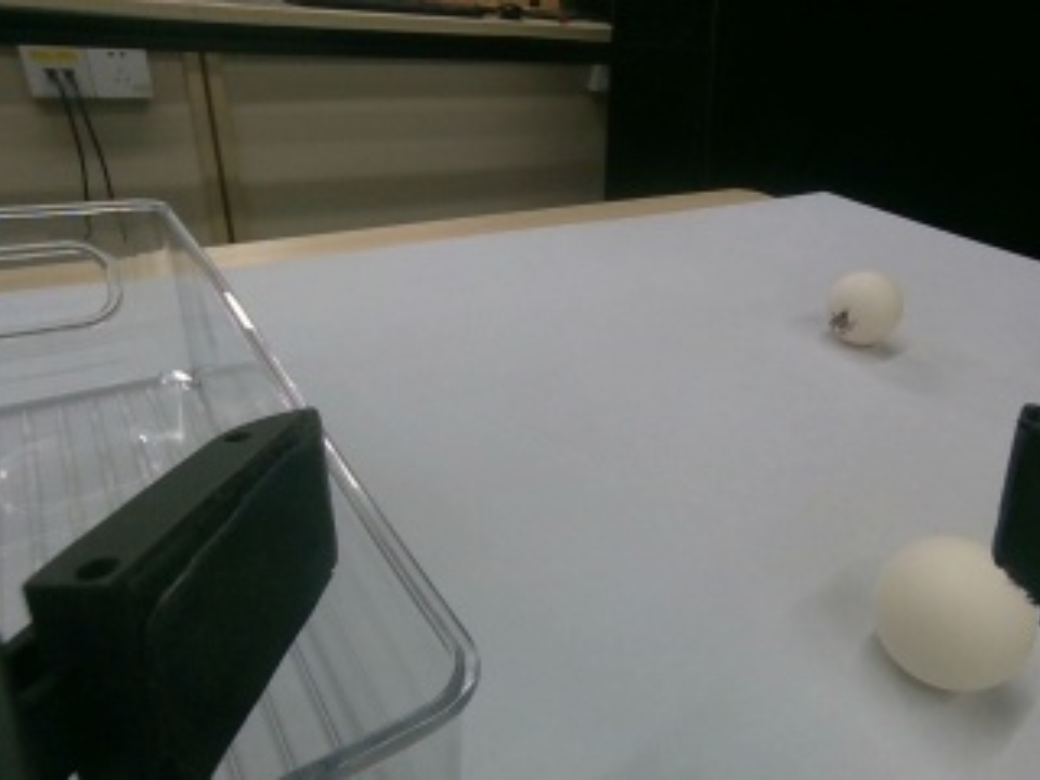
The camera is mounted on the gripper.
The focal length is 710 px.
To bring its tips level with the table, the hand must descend 10 cm.
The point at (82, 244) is 6 cm above the table.
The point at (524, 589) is 0 cm above the table.
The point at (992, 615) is 3 cm above the table.
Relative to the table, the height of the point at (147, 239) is 6 cm.
